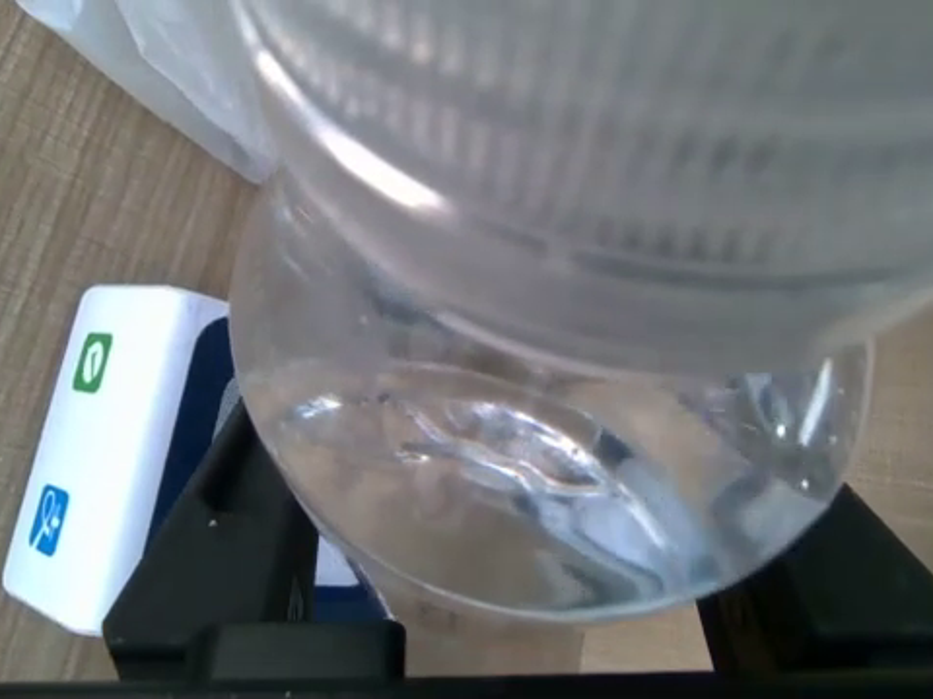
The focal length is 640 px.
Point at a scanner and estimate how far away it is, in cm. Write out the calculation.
Location: (100, 484)
Edges: (78, 633), (175, 288)
Apparent size = √((175 − 78)² + (633 − 288)²) = 358 px
Real size ≈ 9.4 cm
Depth = focal length × real size ÷ apparent size = 640 × 9.4 ÷ 358 = 16.8 cm
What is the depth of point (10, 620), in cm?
19.3
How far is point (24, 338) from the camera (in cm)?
19.7
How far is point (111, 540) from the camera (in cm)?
16.7
